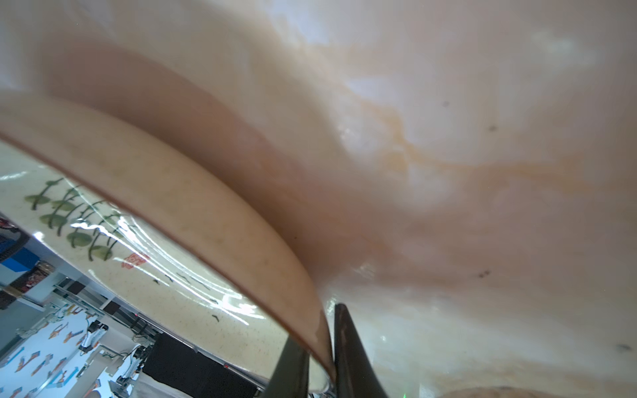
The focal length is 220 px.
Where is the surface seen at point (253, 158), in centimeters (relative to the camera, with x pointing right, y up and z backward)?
(-2.2, 0.9, -7.0)

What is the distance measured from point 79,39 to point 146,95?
0.069 feet

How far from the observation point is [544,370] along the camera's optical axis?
9.0 centimetres

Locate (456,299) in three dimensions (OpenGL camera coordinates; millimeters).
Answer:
(49, -37, -81)

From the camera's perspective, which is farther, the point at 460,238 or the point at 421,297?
the point at 421,297

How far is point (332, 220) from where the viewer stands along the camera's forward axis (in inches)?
3.03

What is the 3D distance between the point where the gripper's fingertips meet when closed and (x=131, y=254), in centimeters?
13.6

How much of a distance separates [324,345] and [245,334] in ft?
0.38

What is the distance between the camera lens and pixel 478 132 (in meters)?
0.04

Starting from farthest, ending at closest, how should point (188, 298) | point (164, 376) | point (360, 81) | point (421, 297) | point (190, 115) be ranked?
point (164, 376) → point (188, 298) → point (421, 297) → point (190, 115) → point (360, 81)

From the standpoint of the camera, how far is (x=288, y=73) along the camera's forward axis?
1.93 inches

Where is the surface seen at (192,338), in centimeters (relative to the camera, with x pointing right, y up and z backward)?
(-9.6, -10.3, -16.5)

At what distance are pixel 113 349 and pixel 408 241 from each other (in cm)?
114.0

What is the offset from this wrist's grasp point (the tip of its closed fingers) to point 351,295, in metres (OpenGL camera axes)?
(0.015, 0.003, -0.012)

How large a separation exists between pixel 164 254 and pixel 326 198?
139 mm

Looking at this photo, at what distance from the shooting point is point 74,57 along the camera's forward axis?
0.224 feet

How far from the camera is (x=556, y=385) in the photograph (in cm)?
9.3

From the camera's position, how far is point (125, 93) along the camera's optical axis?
7.0cm

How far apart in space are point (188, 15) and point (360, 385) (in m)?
0.09

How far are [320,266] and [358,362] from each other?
4.0 centimetres

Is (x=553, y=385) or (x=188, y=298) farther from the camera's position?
(x=188, y=298)

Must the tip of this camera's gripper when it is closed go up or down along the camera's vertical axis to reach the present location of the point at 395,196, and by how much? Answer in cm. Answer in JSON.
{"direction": "up", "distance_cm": 4.9}

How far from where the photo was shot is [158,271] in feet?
0.51

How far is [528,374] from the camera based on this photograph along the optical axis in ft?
0.31

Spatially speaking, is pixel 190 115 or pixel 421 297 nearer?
pixel 190 115

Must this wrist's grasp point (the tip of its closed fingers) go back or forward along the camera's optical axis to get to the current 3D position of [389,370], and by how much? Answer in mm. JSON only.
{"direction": "forward", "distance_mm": 61}

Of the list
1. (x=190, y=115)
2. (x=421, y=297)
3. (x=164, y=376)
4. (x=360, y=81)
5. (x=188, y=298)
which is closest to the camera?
(x=360, y=81)
